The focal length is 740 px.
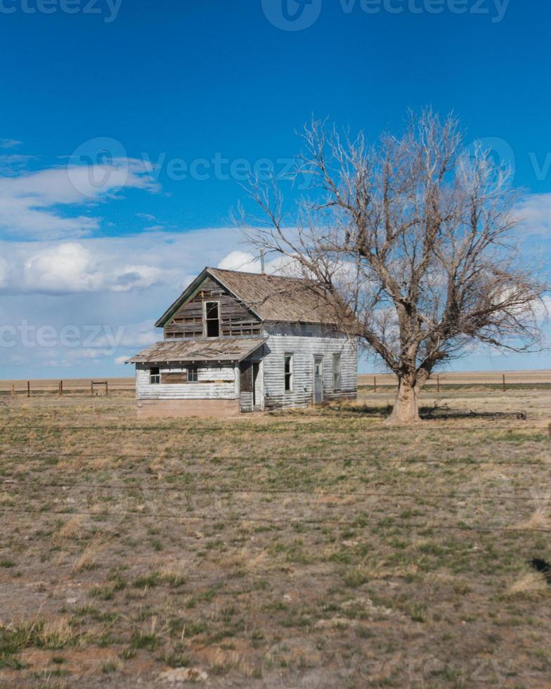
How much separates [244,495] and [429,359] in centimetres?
1348

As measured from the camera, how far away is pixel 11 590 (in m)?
7.49

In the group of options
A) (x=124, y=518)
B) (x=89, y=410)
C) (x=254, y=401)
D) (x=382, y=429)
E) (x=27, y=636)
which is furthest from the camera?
(x=89, y=410)

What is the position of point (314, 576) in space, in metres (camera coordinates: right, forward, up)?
(0.42, 7.88, -2.47)

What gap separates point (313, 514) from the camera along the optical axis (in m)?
11.0

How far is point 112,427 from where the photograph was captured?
26250 millimetres

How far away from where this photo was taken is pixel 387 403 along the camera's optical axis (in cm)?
3728

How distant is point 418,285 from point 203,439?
8484 millimetres

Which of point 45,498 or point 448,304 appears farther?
point 448,304

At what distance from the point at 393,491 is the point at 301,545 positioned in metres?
3.81

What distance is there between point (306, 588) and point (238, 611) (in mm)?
969

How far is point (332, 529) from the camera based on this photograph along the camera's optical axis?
9.95 metres

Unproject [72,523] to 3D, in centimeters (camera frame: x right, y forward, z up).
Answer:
(-288, 1048, -253)

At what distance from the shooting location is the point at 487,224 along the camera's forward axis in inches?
920

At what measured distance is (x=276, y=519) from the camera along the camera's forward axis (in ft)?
35.1

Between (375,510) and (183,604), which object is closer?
(183,604)

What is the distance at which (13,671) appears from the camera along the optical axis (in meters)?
5.44

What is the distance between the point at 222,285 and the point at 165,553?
2438cm

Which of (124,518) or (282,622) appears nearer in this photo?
(282,622)

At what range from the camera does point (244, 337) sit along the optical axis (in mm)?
32250

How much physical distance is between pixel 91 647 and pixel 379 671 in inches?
90.3

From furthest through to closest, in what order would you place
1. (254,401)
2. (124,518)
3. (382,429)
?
(254,401) → (382,429) → (124,518)

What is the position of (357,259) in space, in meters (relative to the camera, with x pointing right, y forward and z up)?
(2.67, 24.12, 2.78)
